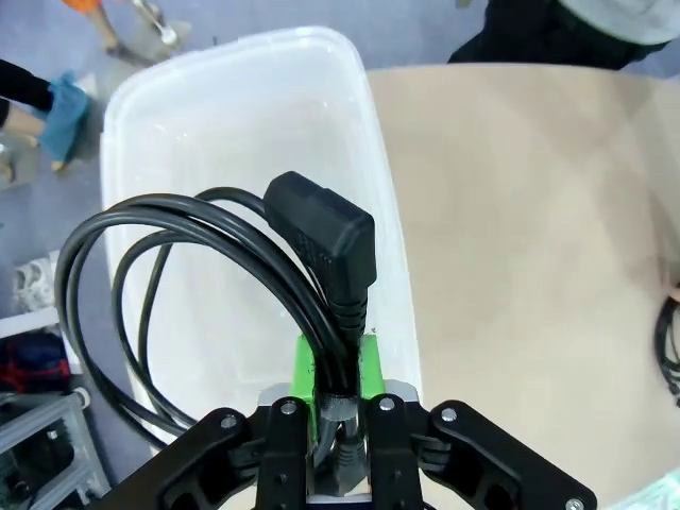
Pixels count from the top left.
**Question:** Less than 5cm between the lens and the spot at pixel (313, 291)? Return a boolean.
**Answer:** false

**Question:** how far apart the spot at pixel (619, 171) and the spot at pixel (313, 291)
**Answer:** 43.3cm

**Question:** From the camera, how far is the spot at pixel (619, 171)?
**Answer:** 36.3cm

